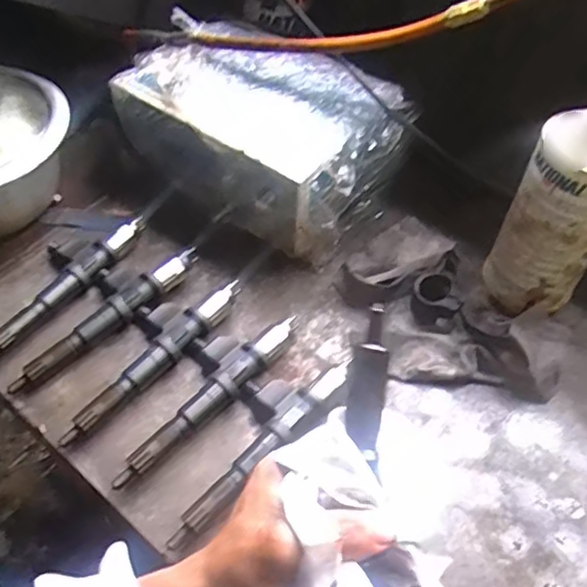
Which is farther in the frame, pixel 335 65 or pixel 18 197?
pixel 335 65

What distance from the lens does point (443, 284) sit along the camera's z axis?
1.926 feet

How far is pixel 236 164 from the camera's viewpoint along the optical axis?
0.586 meters

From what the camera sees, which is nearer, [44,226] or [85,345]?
[85,345]

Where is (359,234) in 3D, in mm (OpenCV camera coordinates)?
(72, -64, 658)

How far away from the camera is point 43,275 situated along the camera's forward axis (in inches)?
24.30

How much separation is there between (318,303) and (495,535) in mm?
259

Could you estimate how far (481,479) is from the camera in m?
0.490

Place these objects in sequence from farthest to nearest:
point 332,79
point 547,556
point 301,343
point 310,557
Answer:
1. point 332,79
2. point 301,343
3. point 547,556
4. point 310,557

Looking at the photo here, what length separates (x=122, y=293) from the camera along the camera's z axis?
22.87 inches

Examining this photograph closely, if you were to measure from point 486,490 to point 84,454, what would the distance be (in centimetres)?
32.7

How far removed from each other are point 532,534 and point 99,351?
0.395m

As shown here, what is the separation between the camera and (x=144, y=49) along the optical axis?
0.676 metres

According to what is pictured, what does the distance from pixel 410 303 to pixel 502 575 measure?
25.4 centimetres

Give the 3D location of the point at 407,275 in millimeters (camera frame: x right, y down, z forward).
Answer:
(113, -17, 602)

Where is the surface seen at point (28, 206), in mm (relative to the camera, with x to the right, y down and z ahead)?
(-274, -90, 623)

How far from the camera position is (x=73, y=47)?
0.757m

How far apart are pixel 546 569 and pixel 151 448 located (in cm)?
31.4

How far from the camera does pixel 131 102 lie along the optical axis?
63.0 cm

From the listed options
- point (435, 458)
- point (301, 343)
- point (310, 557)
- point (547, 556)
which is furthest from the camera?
point (301, 343)

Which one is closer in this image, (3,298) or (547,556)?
(547,556)

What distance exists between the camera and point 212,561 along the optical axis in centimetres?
29.7

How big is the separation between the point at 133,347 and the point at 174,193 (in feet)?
0.611
